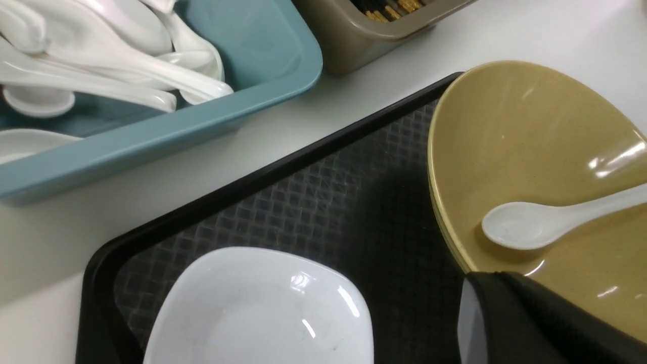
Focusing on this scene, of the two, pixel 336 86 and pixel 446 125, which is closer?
pixel 446 125

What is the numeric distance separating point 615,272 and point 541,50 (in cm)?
29.6

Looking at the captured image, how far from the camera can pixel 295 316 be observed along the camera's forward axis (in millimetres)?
285

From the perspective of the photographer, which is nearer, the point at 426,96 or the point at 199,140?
the point at 199,140

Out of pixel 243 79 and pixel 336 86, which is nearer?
pixel 243 79

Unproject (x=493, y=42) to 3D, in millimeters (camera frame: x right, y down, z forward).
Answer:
(187, -161, 511)

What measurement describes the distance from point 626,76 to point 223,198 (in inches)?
20.92

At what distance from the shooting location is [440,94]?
0.433m

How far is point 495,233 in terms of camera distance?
0.352 m

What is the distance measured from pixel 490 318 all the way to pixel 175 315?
19.8 centimetres

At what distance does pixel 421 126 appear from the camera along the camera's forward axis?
0.408 m

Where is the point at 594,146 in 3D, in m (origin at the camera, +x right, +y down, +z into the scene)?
(0.221, -0.033, 0.376)

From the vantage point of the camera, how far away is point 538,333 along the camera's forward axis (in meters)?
0.091

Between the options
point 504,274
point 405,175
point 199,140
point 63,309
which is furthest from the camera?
point 405,175

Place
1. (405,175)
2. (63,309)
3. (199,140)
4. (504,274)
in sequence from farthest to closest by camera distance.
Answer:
(405,175)
(199,140)
(63,309)
(504,274)

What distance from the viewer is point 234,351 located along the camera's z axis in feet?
0.878

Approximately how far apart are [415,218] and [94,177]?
22.8 centimetres

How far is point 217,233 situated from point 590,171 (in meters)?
0.303

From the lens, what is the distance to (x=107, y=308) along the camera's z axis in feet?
0.855

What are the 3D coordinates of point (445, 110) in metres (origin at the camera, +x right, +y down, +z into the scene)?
(0.083, -0.053, 0.316)

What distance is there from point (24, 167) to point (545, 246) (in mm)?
354

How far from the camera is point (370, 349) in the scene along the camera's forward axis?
26.8 centimetres

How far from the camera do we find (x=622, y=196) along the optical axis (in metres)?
0.354
